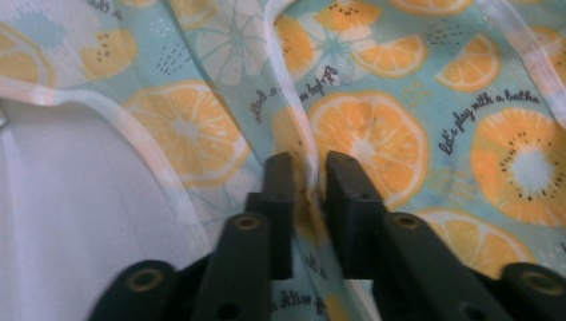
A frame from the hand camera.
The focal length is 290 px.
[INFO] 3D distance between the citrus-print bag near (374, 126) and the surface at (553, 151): 7.2 cm.
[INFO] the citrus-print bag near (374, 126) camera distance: 12.0 cm.
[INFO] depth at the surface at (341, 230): 8.0 cm.
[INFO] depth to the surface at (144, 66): 13.3 cm.
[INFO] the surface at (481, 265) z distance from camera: 10.3 cm.
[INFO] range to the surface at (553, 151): 11.6 cm.
